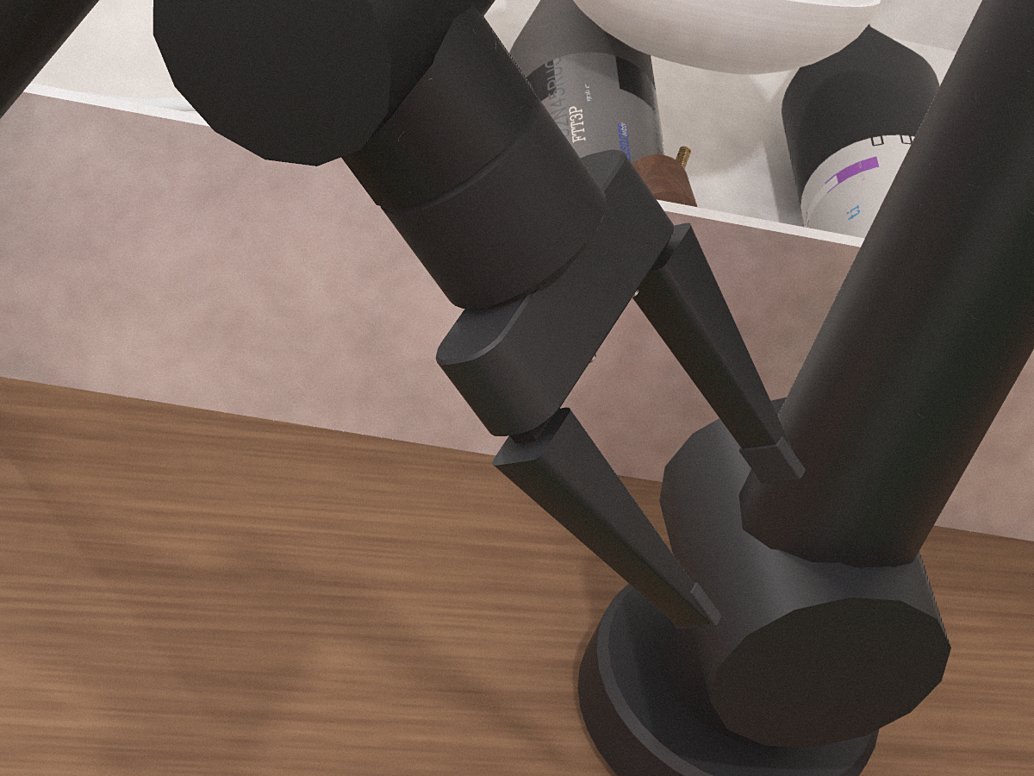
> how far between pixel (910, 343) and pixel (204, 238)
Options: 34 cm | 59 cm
34 cm
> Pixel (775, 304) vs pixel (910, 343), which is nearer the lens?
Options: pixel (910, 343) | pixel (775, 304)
pixel (910, 343)
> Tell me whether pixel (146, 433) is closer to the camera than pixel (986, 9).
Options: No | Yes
No
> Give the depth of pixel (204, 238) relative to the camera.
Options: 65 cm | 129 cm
129 cm
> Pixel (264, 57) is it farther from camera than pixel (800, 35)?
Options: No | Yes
No
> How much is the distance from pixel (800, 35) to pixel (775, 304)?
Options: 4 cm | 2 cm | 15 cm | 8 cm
15 cm
